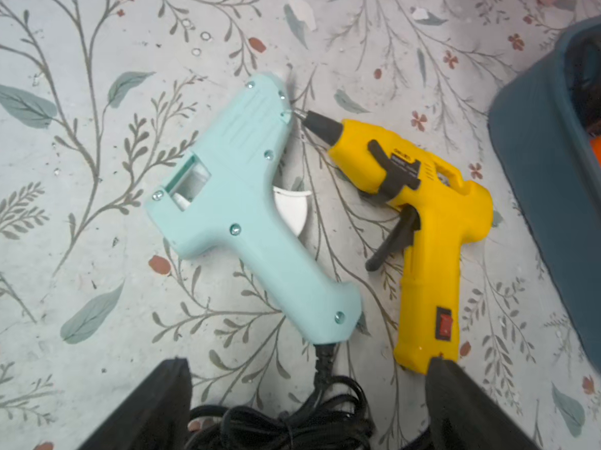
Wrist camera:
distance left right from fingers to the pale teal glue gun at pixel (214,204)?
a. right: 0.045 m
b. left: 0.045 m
b
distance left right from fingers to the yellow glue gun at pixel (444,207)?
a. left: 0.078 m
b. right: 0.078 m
b
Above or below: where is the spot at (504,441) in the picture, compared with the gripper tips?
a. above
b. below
b
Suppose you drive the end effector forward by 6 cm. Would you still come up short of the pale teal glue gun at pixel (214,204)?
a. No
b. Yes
b
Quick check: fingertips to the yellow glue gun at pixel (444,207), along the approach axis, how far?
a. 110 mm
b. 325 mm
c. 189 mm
a
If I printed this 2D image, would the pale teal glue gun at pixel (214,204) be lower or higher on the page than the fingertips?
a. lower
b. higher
b
